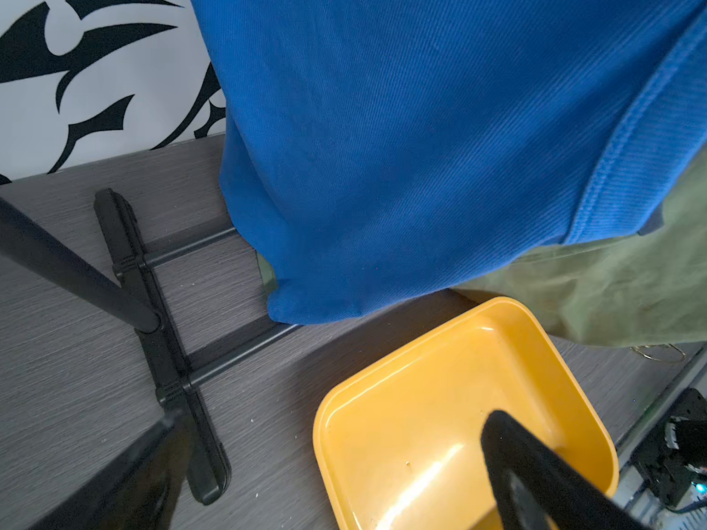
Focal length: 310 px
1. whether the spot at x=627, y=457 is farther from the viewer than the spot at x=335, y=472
yep
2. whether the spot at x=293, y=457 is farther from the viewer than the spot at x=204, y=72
nope
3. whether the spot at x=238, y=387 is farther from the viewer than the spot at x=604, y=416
nope
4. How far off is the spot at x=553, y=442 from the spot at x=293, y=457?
0.372 m
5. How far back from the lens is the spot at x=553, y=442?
0.475 m
